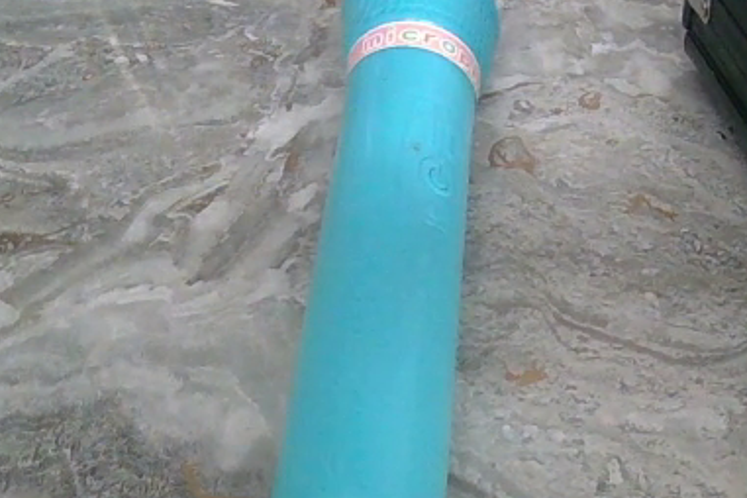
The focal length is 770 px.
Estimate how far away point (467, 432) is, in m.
0.171
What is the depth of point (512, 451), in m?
0.167
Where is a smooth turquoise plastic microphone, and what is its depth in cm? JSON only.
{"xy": [387, 285], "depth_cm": 15.7}
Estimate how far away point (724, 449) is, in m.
0.165
